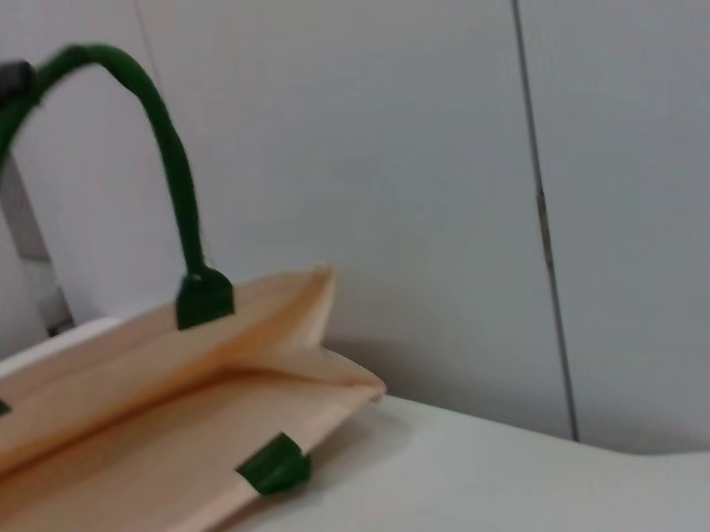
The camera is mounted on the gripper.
[INFO] the spot at pixel [321, 294] depth (from camera): 48.0 cm
[INFO] nearer to lens (the spot at pixel [20, 224] / the spot at pixel [288, 361]): the spot at pixel [288, 361]
[INFO] the spot at pixel [384, 210] depth: 52.3 cm
